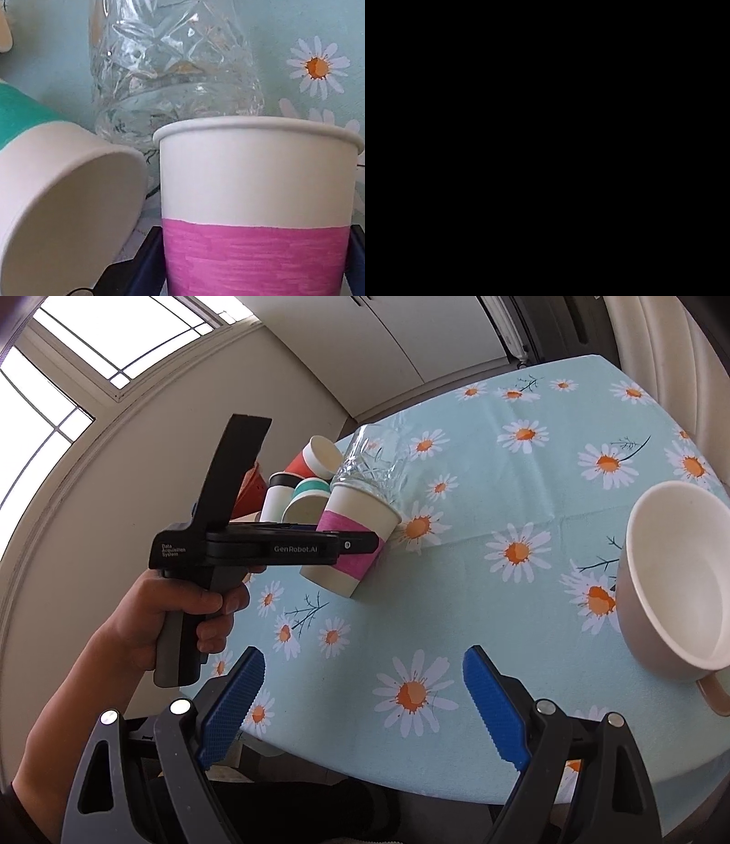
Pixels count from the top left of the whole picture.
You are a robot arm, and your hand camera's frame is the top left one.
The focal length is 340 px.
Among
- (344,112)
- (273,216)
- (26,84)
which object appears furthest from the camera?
(26,84)

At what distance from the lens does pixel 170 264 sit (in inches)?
3.91

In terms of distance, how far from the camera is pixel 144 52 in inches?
4.51

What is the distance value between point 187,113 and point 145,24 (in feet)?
0.115

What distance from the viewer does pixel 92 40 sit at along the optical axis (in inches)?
4.98

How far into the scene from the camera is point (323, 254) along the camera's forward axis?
8.4 centimetres

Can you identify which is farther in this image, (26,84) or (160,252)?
(26,84)

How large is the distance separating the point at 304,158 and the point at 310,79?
102 millimetres

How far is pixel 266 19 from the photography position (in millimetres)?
183

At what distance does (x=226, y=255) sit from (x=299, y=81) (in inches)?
4.58

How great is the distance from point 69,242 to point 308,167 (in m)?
0.081

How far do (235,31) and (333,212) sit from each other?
7.4cm

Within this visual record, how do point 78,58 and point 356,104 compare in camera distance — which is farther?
point 78,58

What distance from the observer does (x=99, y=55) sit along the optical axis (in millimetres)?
121

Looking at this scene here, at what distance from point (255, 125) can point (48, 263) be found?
8.1cm

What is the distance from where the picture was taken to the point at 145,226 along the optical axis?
0.153 m

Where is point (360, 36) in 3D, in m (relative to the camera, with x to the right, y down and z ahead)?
(0.103, -0.068, 0.174)

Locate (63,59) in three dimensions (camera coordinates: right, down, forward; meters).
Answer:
(-0.072, -0.051, 0.187)

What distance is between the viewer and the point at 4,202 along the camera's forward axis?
3.44 inches

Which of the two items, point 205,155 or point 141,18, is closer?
point 205,155

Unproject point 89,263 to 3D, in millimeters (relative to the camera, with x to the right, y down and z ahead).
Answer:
(-40, 46, 130)

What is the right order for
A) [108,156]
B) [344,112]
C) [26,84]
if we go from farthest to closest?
[26,84], [344,112], [108,156]

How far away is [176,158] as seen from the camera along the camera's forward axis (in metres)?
0.096
